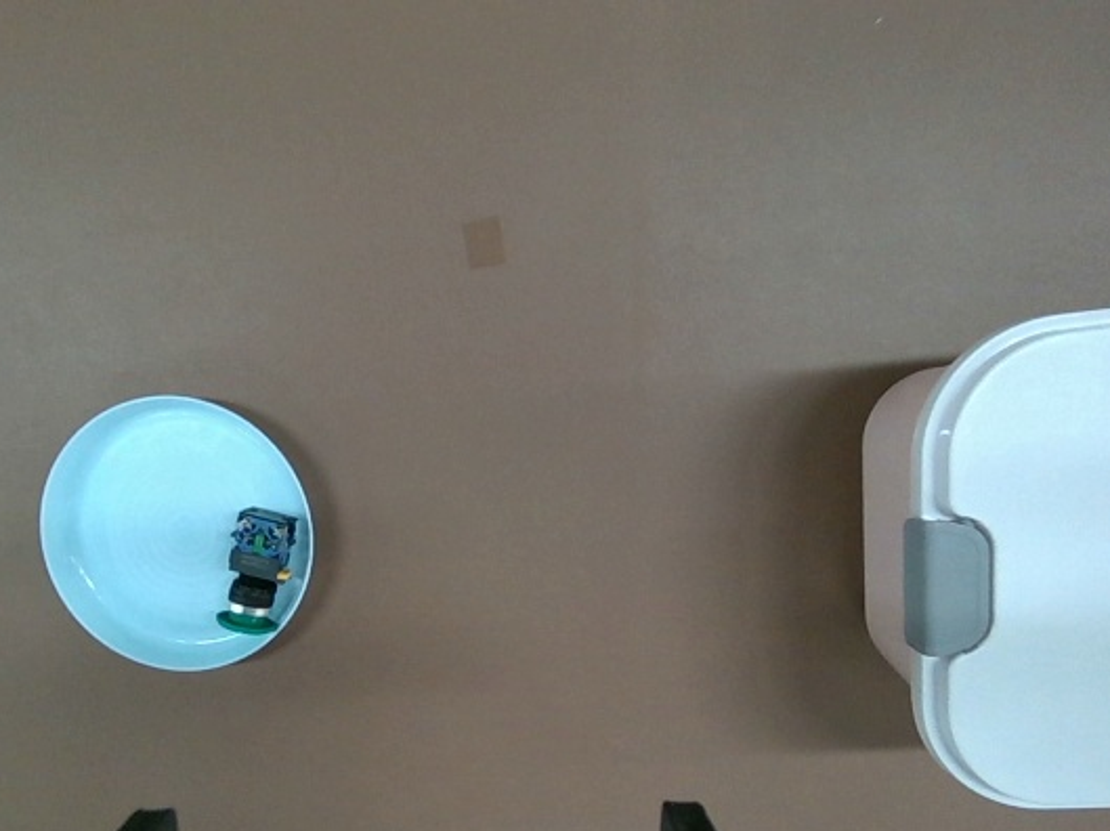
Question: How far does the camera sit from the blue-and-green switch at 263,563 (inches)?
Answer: 20.5 in.

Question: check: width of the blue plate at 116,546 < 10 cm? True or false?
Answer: False.

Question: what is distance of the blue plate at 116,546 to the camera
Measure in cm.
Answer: 55.4 cm.

